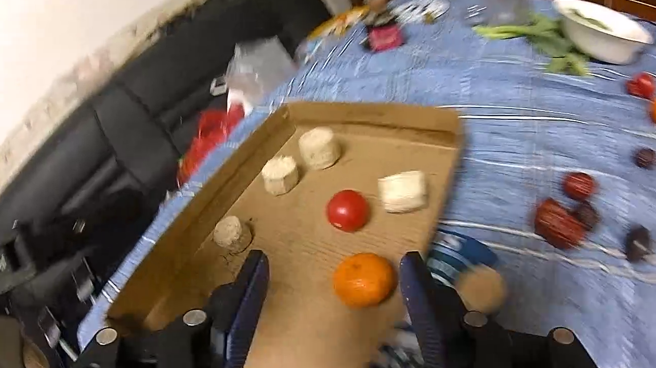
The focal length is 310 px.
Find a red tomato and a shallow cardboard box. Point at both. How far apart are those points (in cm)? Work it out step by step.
Red tomato: at (348, 209), depth: about 22.6 cm
Shallow cardboard box: at (373, 118), depth: about 29.8 cm
Offset across the image: about 8.6 cm
Depth offset = 29.8 - 22.6 = 7.2 cm
Total distance = sqrt(offset across the image^2 + depth offset^2) = sqrt(8.6^2 + 7.2^2) = 11.2 cm
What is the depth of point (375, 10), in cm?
41.0
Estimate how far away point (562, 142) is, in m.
0.225
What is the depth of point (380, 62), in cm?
40.1
